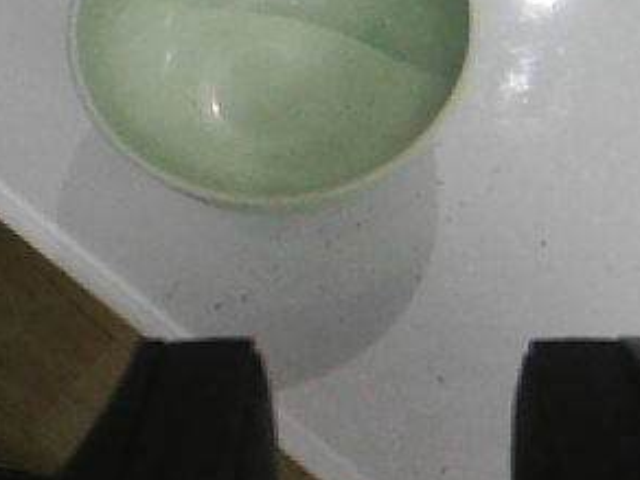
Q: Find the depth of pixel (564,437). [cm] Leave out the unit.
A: 9.5
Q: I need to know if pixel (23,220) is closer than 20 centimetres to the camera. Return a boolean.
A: False
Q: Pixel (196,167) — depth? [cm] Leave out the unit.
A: 37.3
